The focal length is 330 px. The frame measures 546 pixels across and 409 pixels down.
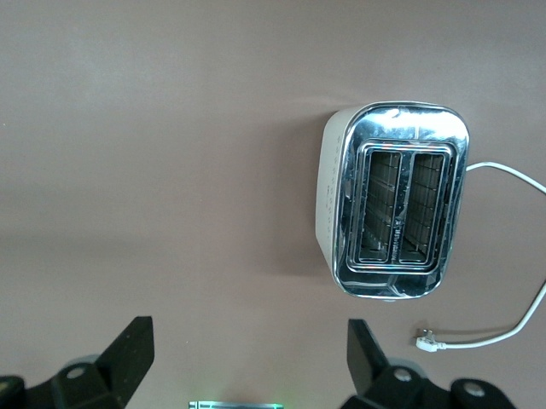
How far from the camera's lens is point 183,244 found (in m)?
0.593

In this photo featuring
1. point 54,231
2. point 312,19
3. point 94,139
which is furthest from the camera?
point 54,231

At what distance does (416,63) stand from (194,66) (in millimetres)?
358

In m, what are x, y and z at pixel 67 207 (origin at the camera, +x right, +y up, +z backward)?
(-0.362, -0.003, -0.570)

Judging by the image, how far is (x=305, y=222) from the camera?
0.590 meters

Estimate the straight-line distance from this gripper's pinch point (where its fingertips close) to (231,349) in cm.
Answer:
54.0

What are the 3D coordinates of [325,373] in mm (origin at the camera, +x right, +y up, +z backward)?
(102, -343, -669)

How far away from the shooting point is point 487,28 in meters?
0.520

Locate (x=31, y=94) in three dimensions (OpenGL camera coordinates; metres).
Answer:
(-0.391, 0.180, -0.525)

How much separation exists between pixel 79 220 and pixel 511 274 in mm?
806

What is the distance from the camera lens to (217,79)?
0.528m

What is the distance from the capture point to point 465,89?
542 mm

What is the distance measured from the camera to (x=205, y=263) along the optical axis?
604 millimetres

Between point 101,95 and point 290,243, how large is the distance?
40.0cm

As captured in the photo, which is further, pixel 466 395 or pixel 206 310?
pixel 206 310

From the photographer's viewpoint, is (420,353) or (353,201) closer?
(353,201)

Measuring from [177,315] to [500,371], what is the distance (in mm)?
672

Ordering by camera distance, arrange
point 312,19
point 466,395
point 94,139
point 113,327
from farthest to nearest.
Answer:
1. point 113,327
2. point 94,139
3. point 312,19
4. point 466,395

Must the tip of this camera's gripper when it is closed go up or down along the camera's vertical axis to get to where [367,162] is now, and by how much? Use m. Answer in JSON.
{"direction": "up", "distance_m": 0.111}

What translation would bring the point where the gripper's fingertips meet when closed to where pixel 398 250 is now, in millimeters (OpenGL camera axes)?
(167, 4, -252)

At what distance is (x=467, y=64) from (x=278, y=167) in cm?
35.1

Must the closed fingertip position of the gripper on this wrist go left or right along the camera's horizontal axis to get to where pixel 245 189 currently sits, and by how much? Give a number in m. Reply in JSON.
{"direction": "left", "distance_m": 0.041}

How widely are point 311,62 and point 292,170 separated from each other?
6.95 inches

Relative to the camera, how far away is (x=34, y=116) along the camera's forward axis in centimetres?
53.3

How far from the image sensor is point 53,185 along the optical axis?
22.05 inches

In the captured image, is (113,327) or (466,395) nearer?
(466,395)

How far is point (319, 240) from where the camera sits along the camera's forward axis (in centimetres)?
53.3
